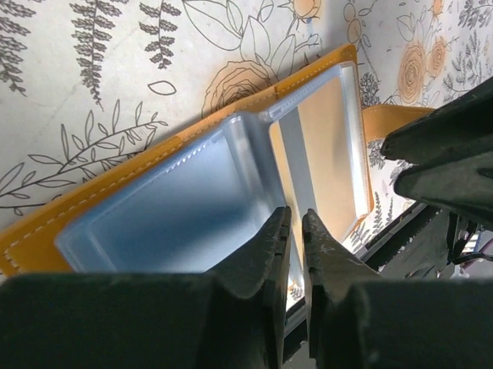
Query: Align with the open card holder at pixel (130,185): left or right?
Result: left
